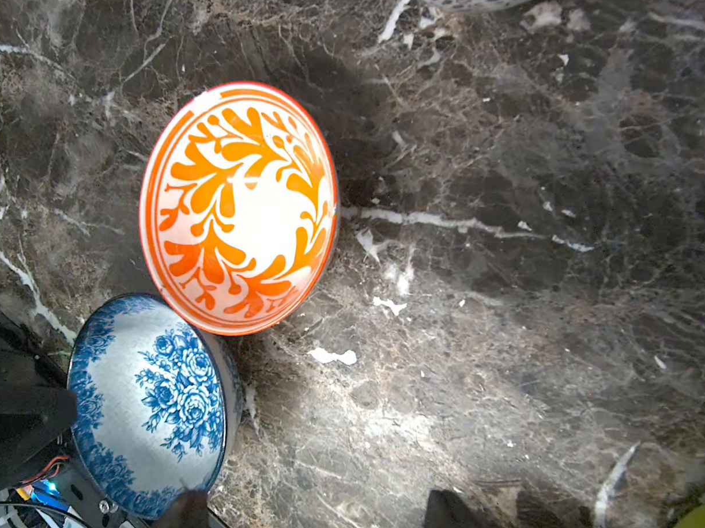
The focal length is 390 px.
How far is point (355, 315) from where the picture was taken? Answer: 8.9 inches
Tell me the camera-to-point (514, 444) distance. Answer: 7.9 inches
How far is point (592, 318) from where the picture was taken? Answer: 7.6 inches
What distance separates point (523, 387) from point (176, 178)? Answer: 8.0 inches
